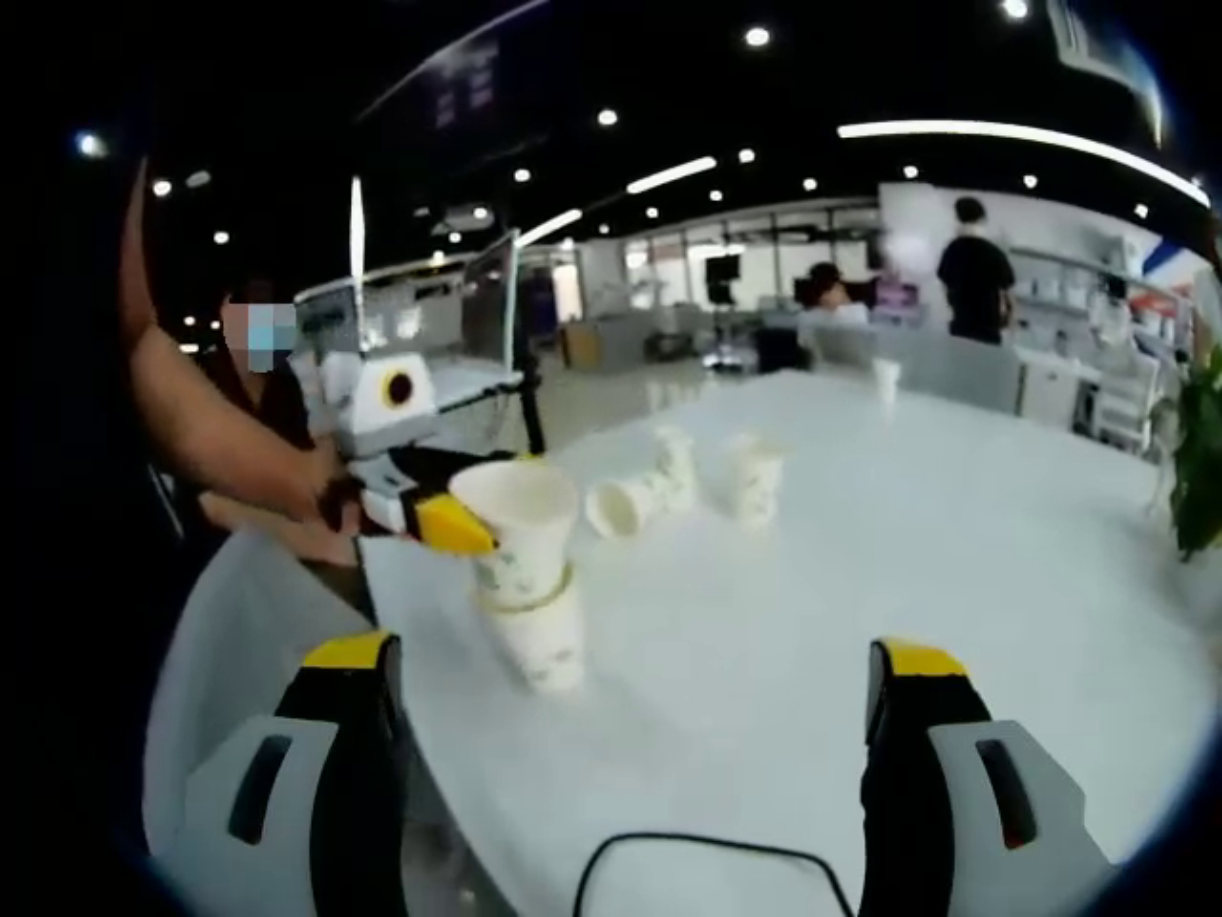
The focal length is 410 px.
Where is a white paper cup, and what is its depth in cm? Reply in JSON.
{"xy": [621, 507], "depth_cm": 42.7}
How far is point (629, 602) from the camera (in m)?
0.34
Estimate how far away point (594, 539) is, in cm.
44.5
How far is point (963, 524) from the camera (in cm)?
35.6
